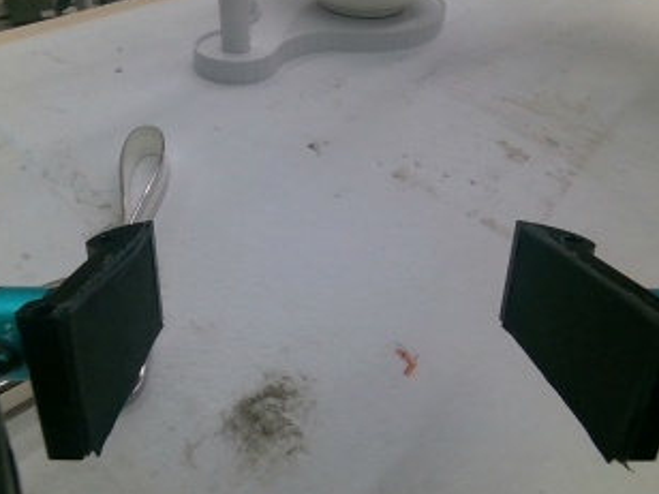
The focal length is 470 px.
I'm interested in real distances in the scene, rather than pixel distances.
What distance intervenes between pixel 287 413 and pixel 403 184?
137 mm

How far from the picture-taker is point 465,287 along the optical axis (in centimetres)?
20.1

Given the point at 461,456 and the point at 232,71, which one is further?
the point at 232,71

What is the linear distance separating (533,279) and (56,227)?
19.4cm

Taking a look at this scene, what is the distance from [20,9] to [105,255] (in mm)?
2277

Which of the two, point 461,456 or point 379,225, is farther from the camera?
point 379,225

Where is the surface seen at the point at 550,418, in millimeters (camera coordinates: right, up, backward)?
(75, -58, -164)

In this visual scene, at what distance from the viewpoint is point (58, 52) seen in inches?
12.43

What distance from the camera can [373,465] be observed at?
14.5 centimetres

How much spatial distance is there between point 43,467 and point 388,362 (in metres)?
0.116

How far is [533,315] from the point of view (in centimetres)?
9.9

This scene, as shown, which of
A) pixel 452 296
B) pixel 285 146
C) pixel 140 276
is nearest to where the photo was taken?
pixel 140 276

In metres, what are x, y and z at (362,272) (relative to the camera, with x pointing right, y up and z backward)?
(0.014, -0.011, -0.200)

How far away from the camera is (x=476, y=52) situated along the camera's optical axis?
37.4cm

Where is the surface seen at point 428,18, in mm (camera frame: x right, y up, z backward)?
(80, 186, -383)

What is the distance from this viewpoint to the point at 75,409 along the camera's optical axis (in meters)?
0.067

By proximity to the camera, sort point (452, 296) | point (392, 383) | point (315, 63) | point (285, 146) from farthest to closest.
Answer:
1. point (315, 63)
2. point (285, 146)
3. point (452, 296)
4. point (392, 383)

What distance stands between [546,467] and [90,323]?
14.5cm

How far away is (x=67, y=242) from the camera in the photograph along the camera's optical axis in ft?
0.635

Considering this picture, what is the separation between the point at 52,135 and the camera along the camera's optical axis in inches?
9.69

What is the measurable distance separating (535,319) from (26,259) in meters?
0.191

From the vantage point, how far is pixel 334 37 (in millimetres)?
346

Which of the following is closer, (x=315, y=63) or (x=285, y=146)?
(x=285, y=146)
